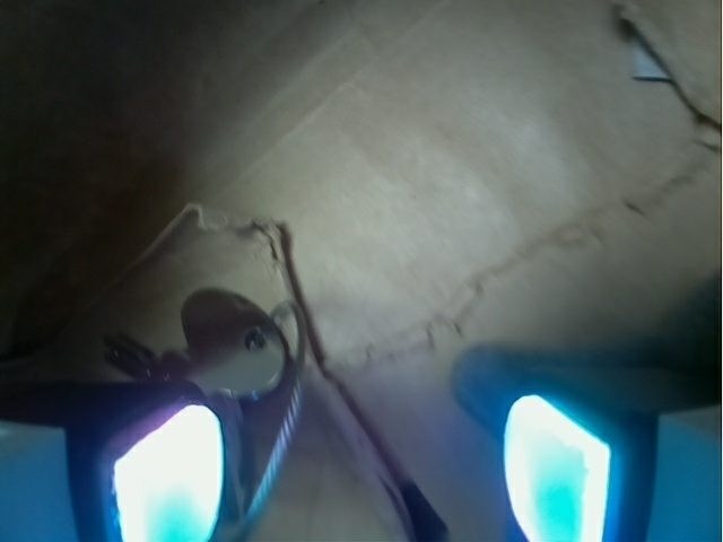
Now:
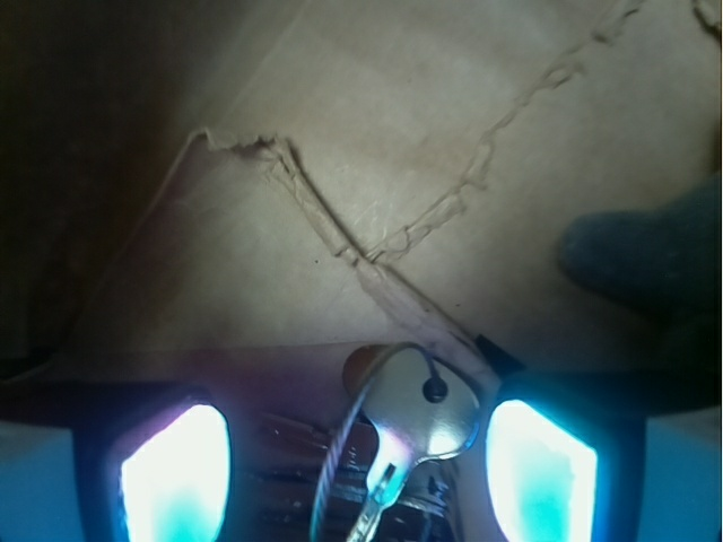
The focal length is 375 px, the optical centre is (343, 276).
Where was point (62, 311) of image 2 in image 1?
[53, 317]
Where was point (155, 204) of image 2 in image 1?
[153, 248]
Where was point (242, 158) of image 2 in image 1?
[234, 234]
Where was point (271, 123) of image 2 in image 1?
[274, 202]
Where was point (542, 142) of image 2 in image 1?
[534, 302]
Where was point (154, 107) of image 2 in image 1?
[173, 159]
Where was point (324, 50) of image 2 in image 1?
[341, 145]
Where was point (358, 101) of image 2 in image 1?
[359, 205]
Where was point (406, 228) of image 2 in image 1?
[369, 348]
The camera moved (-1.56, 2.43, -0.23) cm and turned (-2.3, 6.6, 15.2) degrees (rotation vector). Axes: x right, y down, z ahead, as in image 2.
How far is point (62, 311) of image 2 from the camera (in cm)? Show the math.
In image 1: (53, 317)
Lens distortion: too large to triangulate
Depth ~ 10.5 cm
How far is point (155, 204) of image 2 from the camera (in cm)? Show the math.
In image 1: (153, 248)
Lens distortion: small
Without the rotation = (153, 248) rotated by (2.3, -6.6, -15.2) degrees = (92, 291)
Parallax in y = 291 - 204 = 87 px
Pixels from centre = 291 - 276 = 15 px
Depth = (focal length * move down - pixels from centre * move ahead) / parallax = (375 * 2.43 - 15 * (-0.23)) / 87 = (911.25 - (-3.45)) / 87 = 914.7 / 87 = 10.5 cm
